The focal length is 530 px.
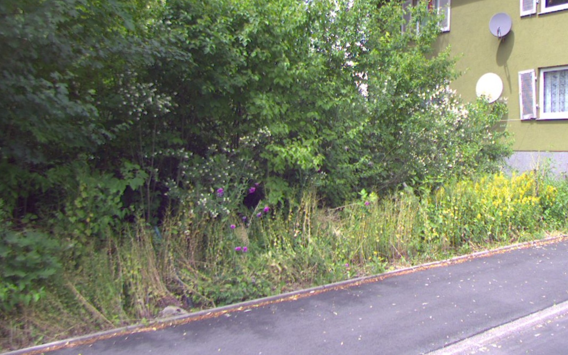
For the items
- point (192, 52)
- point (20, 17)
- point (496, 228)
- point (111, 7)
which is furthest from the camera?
point (496, 228)

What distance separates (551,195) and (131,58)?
736 centimetres

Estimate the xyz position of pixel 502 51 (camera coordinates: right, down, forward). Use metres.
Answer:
(6.19, -3.44, 14.44)

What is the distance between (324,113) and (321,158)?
0.60 meters

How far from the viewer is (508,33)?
1427cm

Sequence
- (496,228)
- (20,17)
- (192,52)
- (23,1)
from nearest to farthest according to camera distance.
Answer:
(20,17) → (23,1) → (192,52) → (496,228)

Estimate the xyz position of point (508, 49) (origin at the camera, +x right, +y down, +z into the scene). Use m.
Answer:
(6.32, -3.47, 14.28)

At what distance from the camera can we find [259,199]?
23.3ft

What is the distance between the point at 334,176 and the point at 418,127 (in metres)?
2.10

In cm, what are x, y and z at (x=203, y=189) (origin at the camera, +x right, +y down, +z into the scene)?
(-91, 12, 613)

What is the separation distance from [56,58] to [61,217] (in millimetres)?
1390

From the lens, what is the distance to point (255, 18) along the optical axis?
235 inches

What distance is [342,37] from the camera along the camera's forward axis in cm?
702

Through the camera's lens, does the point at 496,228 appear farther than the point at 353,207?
Yes

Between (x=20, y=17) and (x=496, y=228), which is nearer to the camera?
(x=20, y=17)

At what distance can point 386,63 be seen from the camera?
8623 mm

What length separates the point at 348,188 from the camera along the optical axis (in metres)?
7.30

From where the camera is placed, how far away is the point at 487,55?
14.8 metres

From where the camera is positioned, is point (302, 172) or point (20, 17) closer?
point (20, 17)

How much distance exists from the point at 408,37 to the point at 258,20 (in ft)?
7.65

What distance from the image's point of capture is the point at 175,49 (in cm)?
560

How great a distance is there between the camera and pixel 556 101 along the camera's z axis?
44.3 feet

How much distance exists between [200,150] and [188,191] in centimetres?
164
